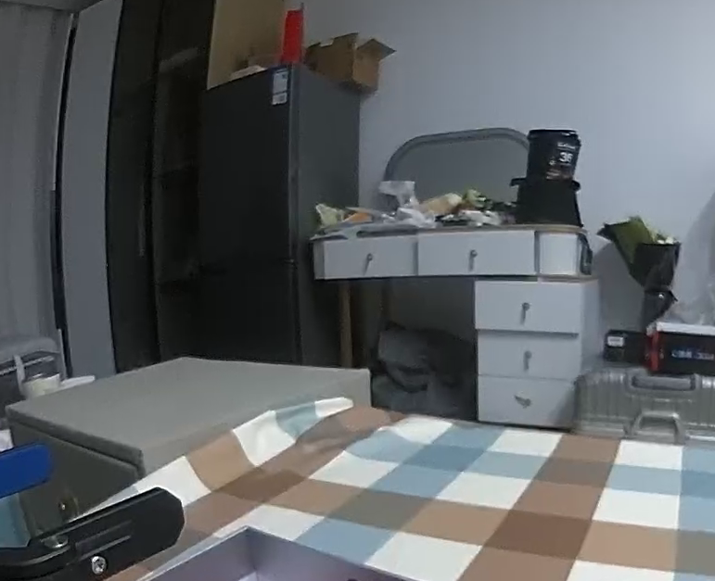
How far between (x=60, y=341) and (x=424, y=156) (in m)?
2.228

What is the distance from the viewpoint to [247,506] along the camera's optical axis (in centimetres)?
43.8

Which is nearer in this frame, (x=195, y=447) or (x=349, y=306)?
(x=195, y=447)

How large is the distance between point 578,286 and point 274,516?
142.1 centimetres

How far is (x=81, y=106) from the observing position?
9.422ft

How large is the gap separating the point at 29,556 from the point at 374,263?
1.861 m

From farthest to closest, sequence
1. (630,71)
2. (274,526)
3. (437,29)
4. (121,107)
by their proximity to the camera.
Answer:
(121,107) → (437,29) → (630,71) → (274,526)

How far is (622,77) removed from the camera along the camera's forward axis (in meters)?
1.924

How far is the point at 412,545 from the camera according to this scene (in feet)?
1.160

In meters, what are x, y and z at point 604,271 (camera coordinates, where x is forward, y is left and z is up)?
(1.923, -0.871, 0.094)

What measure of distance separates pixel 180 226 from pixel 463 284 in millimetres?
1309

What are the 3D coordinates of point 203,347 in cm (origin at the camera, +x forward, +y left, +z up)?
(238.6, 66.2, -21.7)

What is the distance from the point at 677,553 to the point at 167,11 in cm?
304.2

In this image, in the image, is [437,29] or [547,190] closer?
[547,190]

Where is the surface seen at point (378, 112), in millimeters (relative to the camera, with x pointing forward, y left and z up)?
(2457, -62, 791)

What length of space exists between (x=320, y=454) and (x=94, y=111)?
2938 millimetres

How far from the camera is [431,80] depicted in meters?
2.329

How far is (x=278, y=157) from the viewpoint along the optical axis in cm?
211.7

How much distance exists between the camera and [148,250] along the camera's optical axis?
265.7cm

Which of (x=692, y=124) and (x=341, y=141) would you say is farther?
(x=341, y=141)

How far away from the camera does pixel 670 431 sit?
1.251 metres

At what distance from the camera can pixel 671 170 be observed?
6.068ft

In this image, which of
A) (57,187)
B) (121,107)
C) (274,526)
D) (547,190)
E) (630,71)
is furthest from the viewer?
(57,187)
